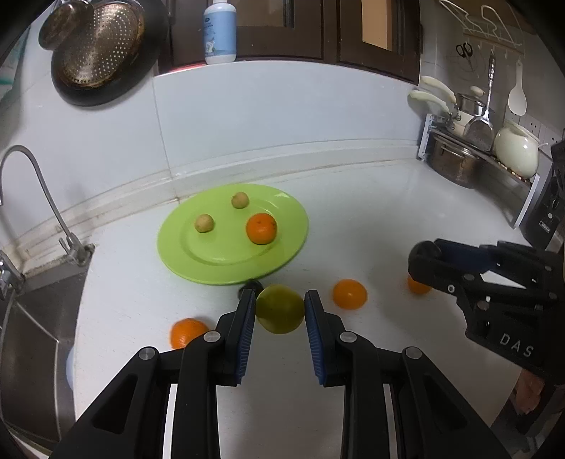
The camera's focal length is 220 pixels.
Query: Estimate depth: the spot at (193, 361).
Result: 6 cm, roughly.
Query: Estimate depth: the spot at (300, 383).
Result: 16 cm, roughly.
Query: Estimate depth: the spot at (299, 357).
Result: 18 cm, roughly.
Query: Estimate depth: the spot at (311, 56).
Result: 39 cm, roughly.
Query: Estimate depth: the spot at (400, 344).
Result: 18 cm, roughly.
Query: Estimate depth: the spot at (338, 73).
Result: 37 cm, roughly.
